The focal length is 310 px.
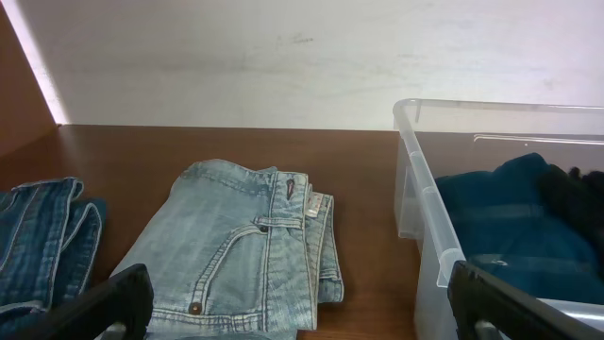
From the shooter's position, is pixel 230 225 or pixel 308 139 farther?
pixel 308 139

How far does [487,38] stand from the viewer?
52.7cm

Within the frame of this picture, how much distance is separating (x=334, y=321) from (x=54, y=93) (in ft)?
2.374

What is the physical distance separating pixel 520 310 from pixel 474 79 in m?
0.600

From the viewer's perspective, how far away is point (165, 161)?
0.518 meters

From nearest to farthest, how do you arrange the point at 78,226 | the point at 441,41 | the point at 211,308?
the point at 211,308 < the point at 78,226 < the point at 441,41

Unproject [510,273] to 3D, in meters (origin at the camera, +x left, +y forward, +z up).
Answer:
(-0.151, 0.222, -0.075)

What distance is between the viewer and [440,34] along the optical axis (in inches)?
20.86

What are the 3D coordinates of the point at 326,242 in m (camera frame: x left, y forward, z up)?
(-0.024, 0.323, -0.075)

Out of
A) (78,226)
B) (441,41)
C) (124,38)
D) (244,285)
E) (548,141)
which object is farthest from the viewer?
(124,38)

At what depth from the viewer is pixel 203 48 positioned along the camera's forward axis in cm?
57.0

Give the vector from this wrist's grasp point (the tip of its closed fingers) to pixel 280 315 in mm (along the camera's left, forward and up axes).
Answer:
(16, 133, -74)

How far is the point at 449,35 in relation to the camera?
20.85 inches

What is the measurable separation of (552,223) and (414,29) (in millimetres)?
404

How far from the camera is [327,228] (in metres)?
0.340

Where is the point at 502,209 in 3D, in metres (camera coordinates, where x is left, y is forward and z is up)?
(-0.179, 0.272, -0.034)

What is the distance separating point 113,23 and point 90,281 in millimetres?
491

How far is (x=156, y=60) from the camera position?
0.588m

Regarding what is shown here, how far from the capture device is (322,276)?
0.277 meters

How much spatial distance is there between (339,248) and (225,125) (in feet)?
1.347

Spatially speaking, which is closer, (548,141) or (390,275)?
(390,275)

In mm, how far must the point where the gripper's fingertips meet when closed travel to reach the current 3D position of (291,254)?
194

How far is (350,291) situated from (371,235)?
8.6 cm

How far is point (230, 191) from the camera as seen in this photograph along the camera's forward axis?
35.9 cm

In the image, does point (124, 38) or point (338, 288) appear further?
point (124, 38)

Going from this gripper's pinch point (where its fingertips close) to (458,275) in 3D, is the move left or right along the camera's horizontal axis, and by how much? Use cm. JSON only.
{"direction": "right", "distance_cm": 4.7}

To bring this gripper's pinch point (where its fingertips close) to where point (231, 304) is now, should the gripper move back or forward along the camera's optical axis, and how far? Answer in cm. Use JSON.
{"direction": "forward", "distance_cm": 14.1}
